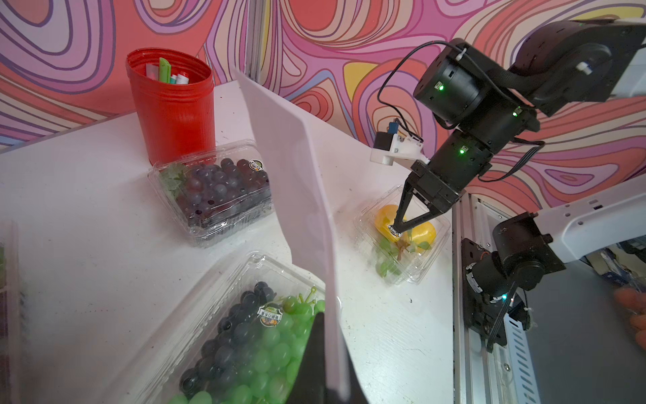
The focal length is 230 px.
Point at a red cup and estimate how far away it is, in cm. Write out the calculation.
Pixel: (175, 111)
Endpoints: (136, 110), (213, 91)
Span in the image = sqrt((213 - 136)^2 + (110 - 91)^2) = 79 px
True span: about 10.9 cm
Depth = focal length * true span / span in the image = 230 * 10.9 / 79 = 31.7 cm
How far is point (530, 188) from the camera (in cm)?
60.0
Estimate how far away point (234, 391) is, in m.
0.202
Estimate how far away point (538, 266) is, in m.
0.329
